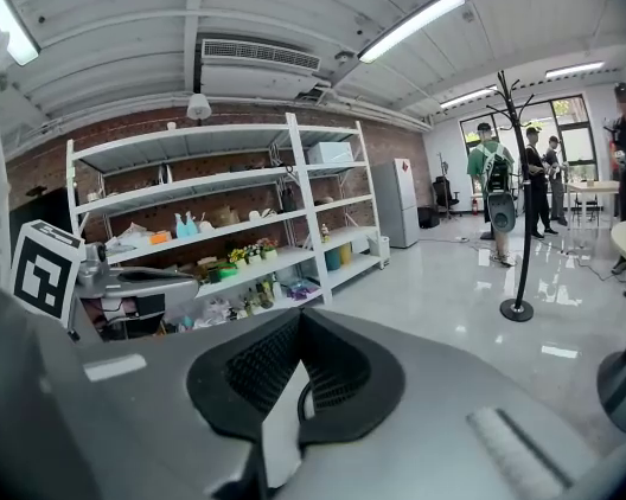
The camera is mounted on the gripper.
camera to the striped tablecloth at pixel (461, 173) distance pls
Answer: no striped tablecloth in this image
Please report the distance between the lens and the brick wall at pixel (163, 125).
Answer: around 1.23 meters
